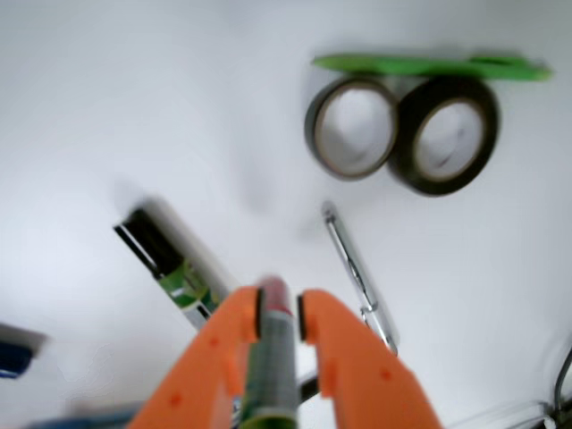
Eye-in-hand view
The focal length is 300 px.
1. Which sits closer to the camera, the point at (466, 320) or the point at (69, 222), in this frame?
The point at (69, 222).
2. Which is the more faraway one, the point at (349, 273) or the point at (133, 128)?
The point at (349, 273).
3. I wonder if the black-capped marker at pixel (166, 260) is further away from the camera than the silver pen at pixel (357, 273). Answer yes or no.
No.
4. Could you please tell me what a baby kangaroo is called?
A baby kangaroo is called a joey.
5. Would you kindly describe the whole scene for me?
A white tabletop is seen from above, with pens, a marker and two rolls of dark tape scattered across it. Orange gripper fingers reach in from the bottom edge, with a blurry pinkish-tipped object between them. Some dark blue and blue items are partly visible at the lower left, and a dark cable is at the right edge.
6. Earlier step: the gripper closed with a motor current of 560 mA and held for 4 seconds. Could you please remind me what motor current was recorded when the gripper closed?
560 mA
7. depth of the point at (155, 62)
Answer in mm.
142 millimeters.
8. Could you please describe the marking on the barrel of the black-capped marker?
It has a green label band with some lighter printing on it.
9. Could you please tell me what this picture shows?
It shows orange gripper fingers above a white surface with two rolls of tape, a green pen, a silver pen, a black-capped marker and a few other items.
